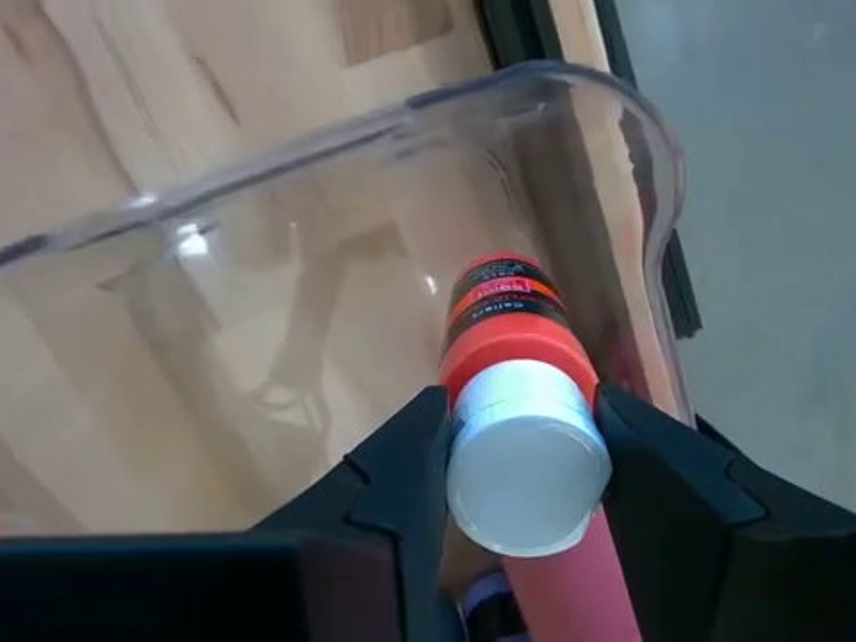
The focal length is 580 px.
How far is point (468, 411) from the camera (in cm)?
9.8
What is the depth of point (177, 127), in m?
0.192
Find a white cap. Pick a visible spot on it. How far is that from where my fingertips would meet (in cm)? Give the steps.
Where the fingertips would meet: pixel (535, 414), depth: about 10.9 cm
White cap: pixel (530, 464), depth: about 9.0 cm
Ahead = object depth - fingertip depth = 9.0 - 10.9 = -1.9 cm
Right of the fingertips: about -0.3 cm
Down from the fingertips: about 0.5 cm
Distance = sqrt(ahead^2 + right^2 + down^2) = sqrt((-1.9)^2 + (-0.3)^2 + 0.5^2) = 2.0 cm
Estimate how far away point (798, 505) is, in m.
0.063
